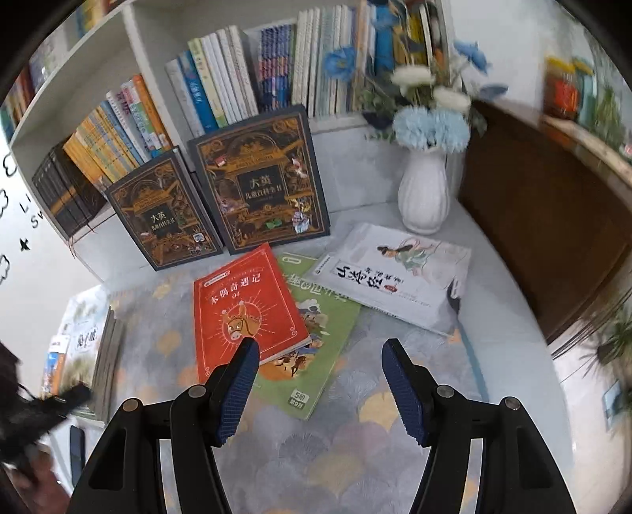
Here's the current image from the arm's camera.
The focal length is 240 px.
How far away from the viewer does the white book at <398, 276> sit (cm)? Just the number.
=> 33.4
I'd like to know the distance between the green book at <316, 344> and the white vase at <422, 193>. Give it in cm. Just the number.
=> 26.8
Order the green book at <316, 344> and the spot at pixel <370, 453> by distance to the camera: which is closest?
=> spot at pixel <370, 453>
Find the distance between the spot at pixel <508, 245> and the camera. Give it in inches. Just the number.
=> 12.1
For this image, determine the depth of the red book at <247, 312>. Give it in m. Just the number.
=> 0.339
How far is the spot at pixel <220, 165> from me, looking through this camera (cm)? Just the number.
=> 33.7
